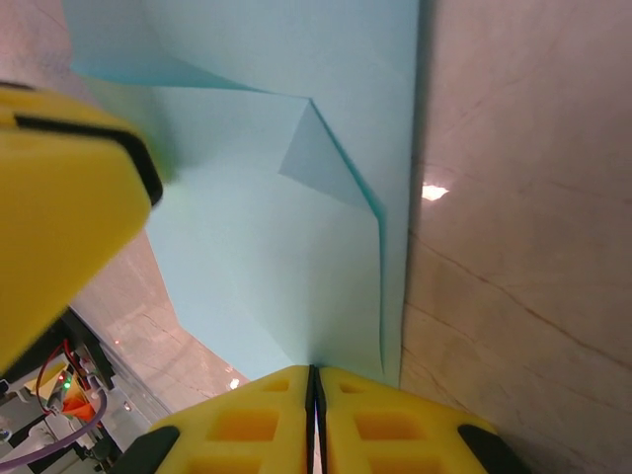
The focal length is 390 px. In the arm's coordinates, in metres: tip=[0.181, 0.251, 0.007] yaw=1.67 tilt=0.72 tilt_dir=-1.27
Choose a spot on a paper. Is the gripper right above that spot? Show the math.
Paper: pixel (275, 104)
Spot straight below the gripper: (322, 379)
Gap right in the picture ≈ -0.008 m
Gap up in the picture ≈ 0.065 m
Picture right, in the arm's axes = (cos(yaw), sin(yaw)) = (cos(1.67), sin(1.67)) = (-0.099, 0.995)
Picture up, in the arm's axes = (-sin(yaw), cos(yaw)) = (-0.995, -0.099)
Move = gap right × picture right + gap up × picture up = -0.008 × (-0.099, 0.995) + 0.065 × (-0.995, -0.099) = (-0.064, -0.014) m
Target = tip + move = (0.181, 0.251) + (-0.064, -0.014) = (0.117, 0.237) m
Length of the move = √((-0.064)² + (-0.014)²) = 0.066 m
Lined up (within 0.02 m)? 0.066 ≥ 0.02, so no
